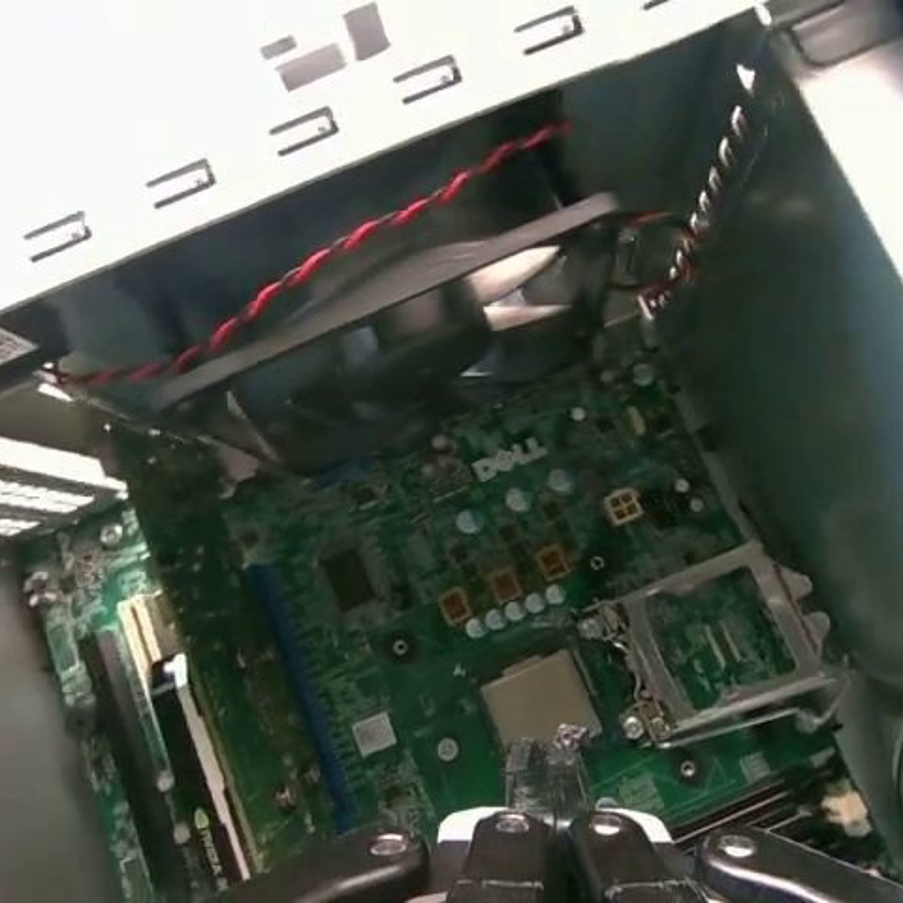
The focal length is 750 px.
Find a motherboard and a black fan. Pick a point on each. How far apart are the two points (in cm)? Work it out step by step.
Motherboard: at (300, 659), depth ≈ 26.2 cm
Black fan: at (454, 309), depth ≈ 16.3 cm
Gap in the image plane ≈ 11.9 cm
Depth gap = 26.2 - 16.3 = 9.9 cm
Distance = √(gap in the image plane² + depth gap²) = √(11.9² + 9.9²) = 15.5 cm
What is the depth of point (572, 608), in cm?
26.1
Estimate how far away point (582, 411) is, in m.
0.271
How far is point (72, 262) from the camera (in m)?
0.120
